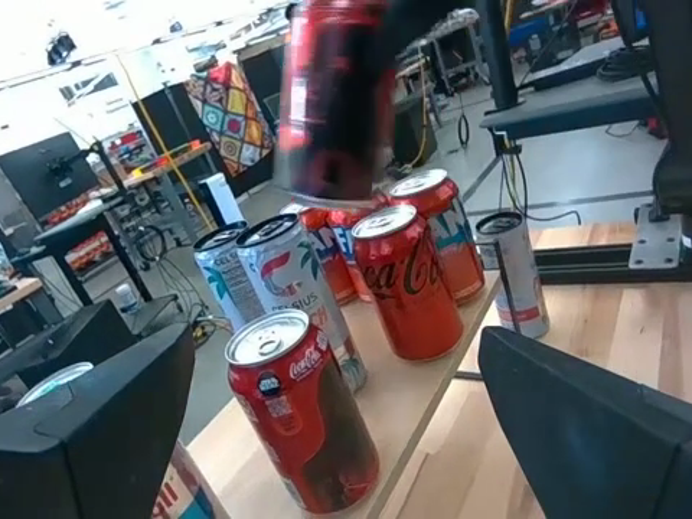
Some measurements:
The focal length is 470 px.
The arm nudges the red Coca-Cola can at pixel (293, 394) directly toward the red cola can at pixel (427, 189). In which image direction does the red Coca-Cola can at pixel (293, 394) move, right or left?
Right.
Which fits the blank to make this false, farther from or closer to: 'the red cola can at pixel (427, 189) is ___ the camera than the red Coca-Cola can at pixel (293, 394)'?
Closer to.
In an unmirrored copy of the camera image, which side of the red Coca-Cola can at pixel (293, 394) would the red cola can at pixel (427, 189) appear on: left or right?
Right.
If a background remover erased everything farther away than the nearer of the red Coca-Cola can at pixel (293, 394) and the red cola can at pixel (427, 189), would the red Coca-Cola can at pixel (293, 394) be erased?
No.
